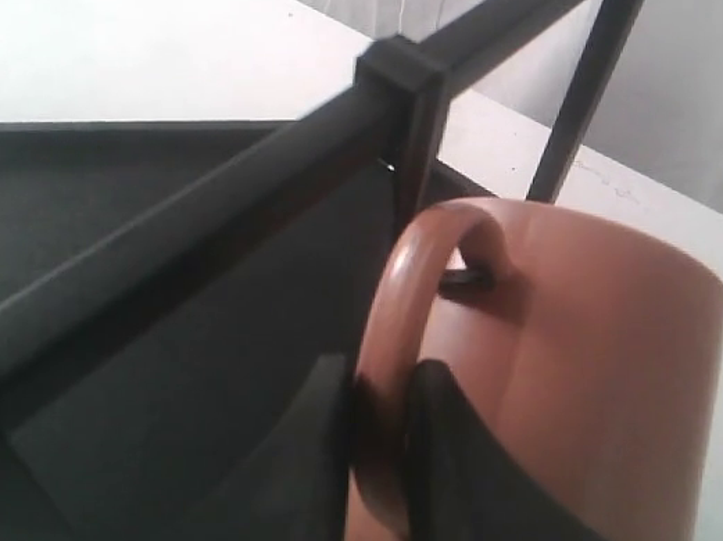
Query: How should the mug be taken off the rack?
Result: Grip the handle and ease it off the hook
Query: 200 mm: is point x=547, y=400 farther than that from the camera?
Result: no
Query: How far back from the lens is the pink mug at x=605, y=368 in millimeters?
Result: 127 mm
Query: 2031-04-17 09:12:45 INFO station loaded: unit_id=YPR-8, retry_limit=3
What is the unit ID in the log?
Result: YPR-8
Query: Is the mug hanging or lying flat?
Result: Hanging by its handle
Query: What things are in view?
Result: A reddish-pink mug, a black rack with bars, dark gripper fingers and a white surface.
